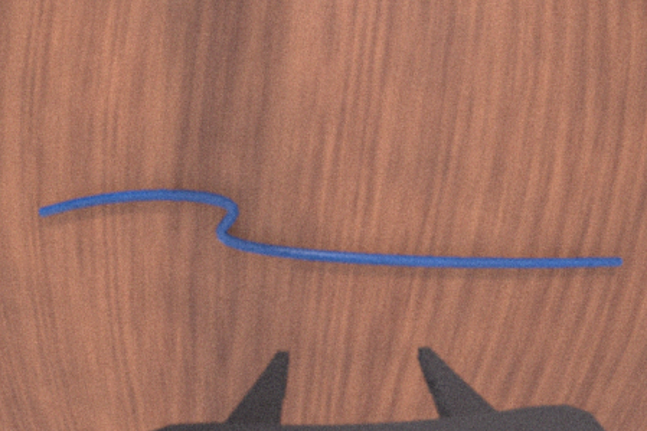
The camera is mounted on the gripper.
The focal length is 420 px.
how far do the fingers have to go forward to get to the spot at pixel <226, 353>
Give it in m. 0.091
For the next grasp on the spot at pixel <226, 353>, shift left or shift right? left
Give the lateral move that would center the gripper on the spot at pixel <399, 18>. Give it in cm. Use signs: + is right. +2.9
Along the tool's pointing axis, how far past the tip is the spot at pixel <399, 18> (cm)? 9.1
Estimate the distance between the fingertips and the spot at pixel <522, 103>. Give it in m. 0.168
